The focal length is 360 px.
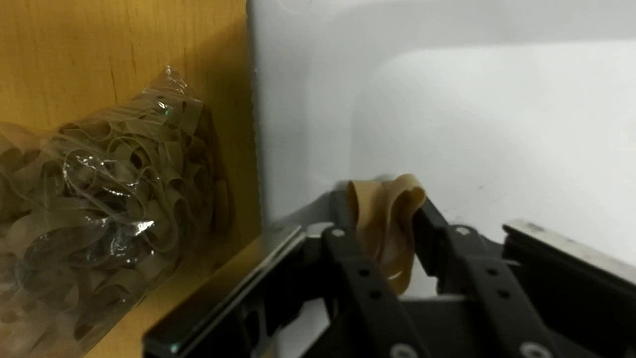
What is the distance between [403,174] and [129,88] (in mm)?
261

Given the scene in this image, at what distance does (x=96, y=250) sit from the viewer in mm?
200

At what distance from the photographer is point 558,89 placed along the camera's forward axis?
0.15 metres

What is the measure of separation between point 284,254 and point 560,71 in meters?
0.14

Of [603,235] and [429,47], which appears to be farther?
[603,235]

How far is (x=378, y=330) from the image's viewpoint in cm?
7.3

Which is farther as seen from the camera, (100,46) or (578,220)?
(100,46)

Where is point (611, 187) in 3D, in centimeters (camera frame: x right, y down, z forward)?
(13.6, 0.4, 16.8)

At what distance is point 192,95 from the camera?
307 mm

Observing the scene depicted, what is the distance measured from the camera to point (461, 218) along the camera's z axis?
176 mm

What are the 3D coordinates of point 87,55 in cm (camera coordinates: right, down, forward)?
(-19.3, -10.4, 30.7)

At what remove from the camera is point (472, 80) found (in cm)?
15.4

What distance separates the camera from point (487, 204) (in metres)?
0.17

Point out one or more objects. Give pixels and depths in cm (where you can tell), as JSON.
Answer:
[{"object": "white box", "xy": [472, 109], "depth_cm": 15.8}, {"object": "tan looped band", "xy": [373, 217]}, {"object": "wooden table", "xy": [59, 44], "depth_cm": 30.5}, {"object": "clear bag", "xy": [141, 225]}]

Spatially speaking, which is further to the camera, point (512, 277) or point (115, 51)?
point (115, 51)

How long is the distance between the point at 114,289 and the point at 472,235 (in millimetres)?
199

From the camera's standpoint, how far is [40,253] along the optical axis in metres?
0.18

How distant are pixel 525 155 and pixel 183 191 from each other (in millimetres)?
203
